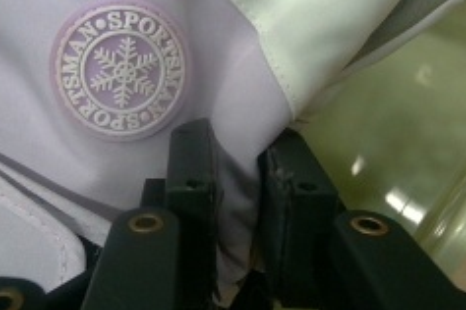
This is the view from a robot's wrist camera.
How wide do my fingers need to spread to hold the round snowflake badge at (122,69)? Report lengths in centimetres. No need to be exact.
3 cm

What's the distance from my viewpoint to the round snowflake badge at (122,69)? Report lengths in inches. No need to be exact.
4 in

